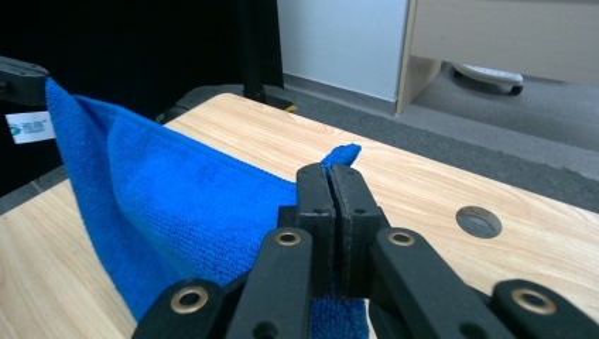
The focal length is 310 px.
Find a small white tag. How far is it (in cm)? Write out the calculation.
Position in the image: (30, 125)
Opposite edges: (28, 113), (32, 141)
Size in the image = √((32 − 28)² + (141 − 113)²) = 28 px
Real size ≈ 2.2 cm
Depth = focal length × real size ÷ size in the image = 310 × 2.2 ÷ 28 = 24.4 cm
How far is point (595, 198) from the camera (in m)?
1.09
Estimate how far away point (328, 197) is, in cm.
8.7
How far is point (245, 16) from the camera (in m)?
1.49
